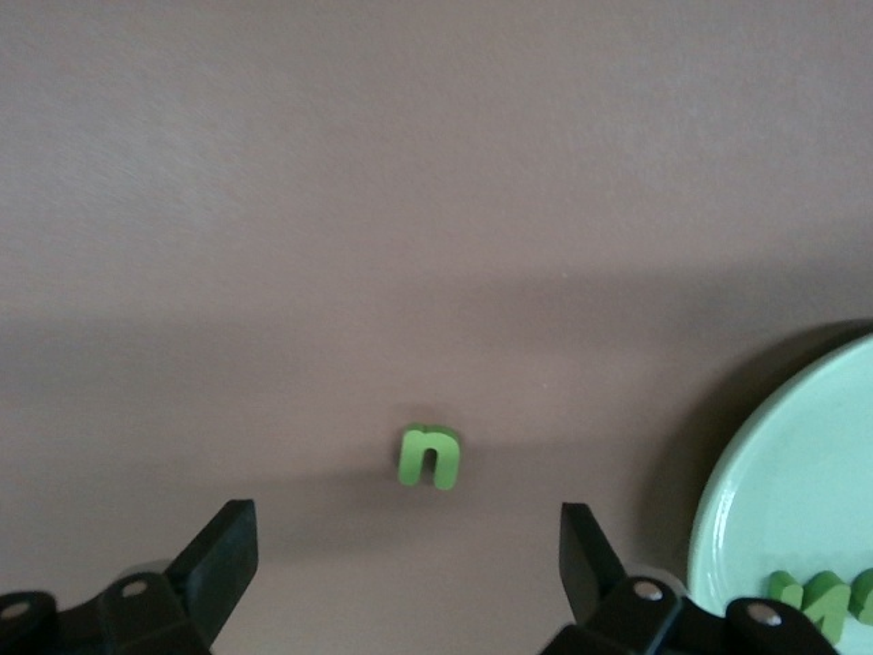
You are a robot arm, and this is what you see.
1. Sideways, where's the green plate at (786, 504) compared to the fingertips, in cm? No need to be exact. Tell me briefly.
16 cm to the right.
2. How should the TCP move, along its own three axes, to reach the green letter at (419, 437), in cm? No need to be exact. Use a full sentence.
The green letter at (419, 437) is 0 cm to the right, 2 cm up and 5 cm forward.
